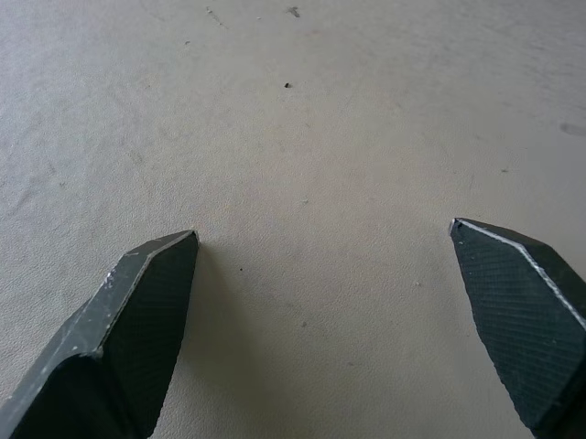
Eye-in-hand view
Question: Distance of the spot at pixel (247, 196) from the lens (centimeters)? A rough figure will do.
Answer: 11 cm

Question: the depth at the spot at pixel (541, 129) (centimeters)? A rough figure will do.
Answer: 14 cm

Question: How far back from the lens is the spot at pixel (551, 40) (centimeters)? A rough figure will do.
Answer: 18 cm

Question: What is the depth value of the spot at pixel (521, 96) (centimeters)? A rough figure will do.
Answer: 15 cm

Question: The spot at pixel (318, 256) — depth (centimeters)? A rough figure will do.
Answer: 10 cm

